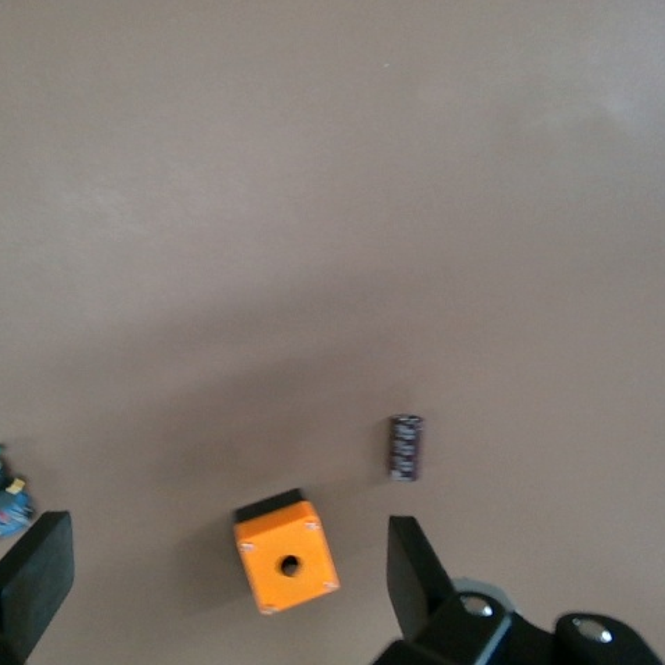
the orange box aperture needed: 7.7 centimeters.
